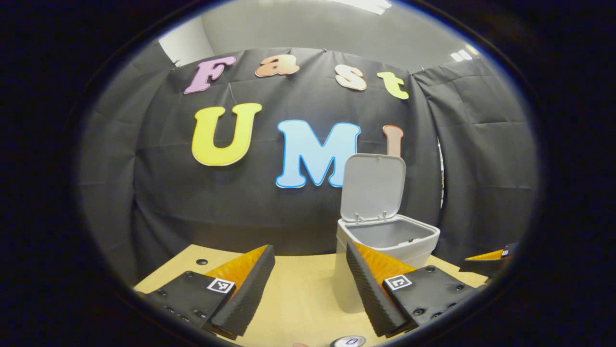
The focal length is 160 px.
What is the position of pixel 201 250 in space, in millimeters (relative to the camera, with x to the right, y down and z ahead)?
(-555, 432, 583)

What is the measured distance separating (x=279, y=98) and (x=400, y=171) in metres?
0.680

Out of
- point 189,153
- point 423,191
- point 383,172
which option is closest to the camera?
point 383,172

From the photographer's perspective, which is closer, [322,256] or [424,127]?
[322,256]

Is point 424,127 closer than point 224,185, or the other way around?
point 224,185

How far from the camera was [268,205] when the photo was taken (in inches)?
26.44

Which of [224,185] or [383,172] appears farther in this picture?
[224,185]

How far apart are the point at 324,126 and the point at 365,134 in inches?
9.73

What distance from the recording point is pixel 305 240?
0.704 meters

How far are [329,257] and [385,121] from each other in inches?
37.28

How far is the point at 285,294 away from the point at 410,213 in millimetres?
908

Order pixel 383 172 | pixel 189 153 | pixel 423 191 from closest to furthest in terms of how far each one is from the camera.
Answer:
1. pixel 383 172
2. pixel 189 153
3. pixel 423 191

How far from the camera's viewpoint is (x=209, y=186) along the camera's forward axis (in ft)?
2.010

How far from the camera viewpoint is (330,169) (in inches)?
28.36

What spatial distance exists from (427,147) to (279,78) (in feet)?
3.744

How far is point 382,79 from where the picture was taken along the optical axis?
2.776 ft

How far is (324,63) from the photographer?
2.435 ft

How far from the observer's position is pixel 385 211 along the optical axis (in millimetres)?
449

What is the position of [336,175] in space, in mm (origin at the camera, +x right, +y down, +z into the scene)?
(139, -16, 727)

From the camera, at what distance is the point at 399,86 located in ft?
2.881

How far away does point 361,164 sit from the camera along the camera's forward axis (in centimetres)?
43.1

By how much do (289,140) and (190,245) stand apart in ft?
2.792

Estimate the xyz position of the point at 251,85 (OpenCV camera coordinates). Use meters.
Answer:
(-0.302, -0.572, 0.651)
